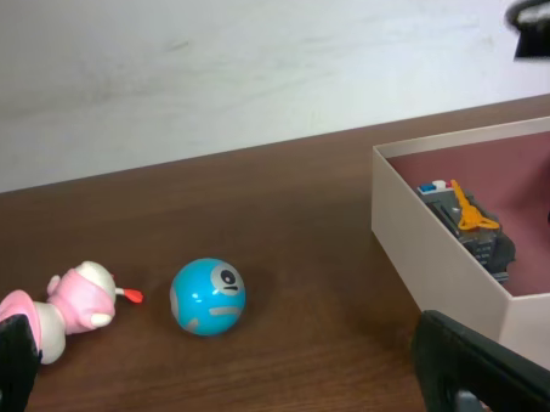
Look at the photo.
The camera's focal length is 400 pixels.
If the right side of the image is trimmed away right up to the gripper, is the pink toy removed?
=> no
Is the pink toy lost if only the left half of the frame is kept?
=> no
